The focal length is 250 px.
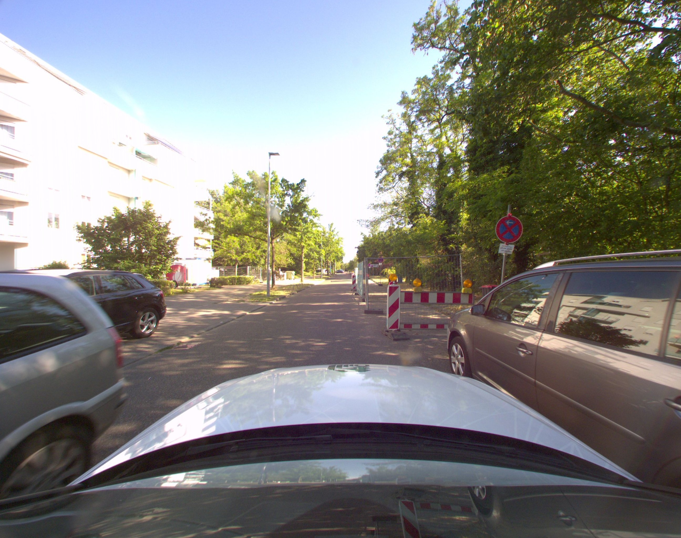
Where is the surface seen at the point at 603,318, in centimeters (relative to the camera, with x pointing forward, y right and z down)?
(165, 168, 32)

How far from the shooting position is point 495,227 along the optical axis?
5692mm

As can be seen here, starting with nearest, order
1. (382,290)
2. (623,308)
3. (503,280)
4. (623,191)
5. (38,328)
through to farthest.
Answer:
(623,308)
(38,328)
(503,280)
(623,191)
(382,290)

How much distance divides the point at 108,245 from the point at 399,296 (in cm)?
1495

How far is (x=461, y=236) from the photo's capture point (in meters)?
10.9

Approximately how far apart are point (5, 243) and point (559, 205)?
29.5 meters

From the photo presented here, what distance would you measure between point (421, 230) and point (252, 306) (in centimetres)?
1108

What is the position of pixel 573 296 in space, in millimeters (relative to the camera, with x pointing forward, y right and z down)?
(1912, 1713, 219)

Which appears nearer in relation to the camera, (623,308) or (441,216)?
(623,308)

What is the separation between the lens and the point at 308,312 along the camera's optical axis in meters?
9.61

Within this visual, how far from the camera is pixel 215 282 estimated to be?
22007 mm

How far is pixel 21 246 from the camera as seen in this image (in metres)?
17.2

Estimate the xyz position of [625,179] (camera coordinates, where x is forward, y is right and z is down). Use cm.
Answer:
(693, 762, -237)

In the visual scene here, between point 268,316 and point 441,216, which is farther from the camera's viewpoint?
point 441,216

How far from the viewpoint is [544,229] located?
605 centimetres

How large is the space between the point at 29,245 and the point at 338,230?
6536 cm

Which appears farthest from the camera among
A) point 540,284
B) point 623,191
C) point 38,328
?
point 623,191

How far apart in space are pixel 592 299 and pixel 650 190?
581 centimetres

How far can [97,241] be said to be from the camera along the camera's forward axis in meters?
13.2

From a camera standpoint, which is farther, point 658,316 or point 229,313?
point 229,313

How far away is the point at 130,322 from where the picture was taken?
234 centimetres

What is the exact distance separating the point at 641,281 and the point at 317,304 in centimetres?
1086

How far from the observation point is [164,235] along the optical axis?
576 inches
